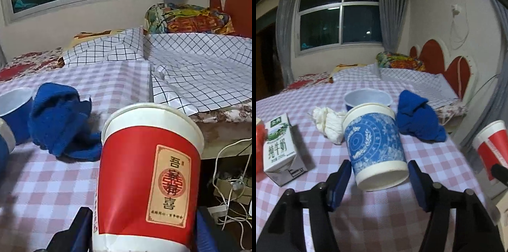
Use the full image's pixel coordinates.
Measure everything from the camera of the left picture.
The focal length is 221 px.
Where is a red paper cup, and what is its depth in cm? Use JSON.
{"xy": [146, 180], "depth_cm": 10.1}
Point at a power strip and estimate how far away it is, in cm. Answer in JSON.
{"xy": [218, 211], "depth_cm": 95.3}
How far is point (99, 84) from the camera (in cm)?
37.1
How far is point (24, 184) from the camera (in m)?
0.199
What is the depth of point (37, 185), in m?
0.198
